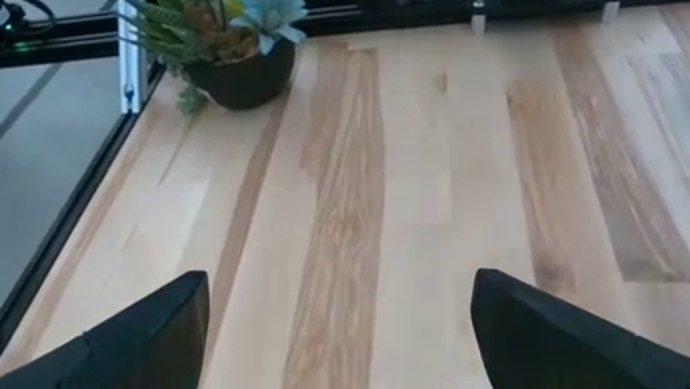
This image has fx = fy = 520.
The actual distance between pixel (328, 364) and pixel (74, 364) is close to 23 centimetres.
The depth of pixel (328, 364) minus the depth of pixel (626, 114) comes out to -11 centimetres.
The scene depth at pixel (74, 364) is 6 centimetres.
